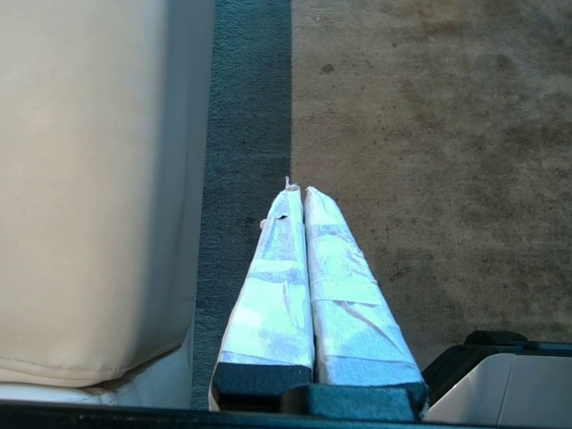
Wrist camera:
| foreground pick, the spot at pixel (28, 242) vs the spot at pixel (294, 56) | spot at pixel (28, 242) |
| camera range to the spot at pixel (566, 27) (mm) | 787 |
| the spot at pixel (395, 211) distance from viewpoint (mm) | 702 |
| the spot at pixel (571, 207) camera depth (mm) | 712 |
| depth reading for the spot at pixel (436, 31) (mm) | 778 |
| distance camera to the spot at pixel (543, 46) (mm) | 778 |
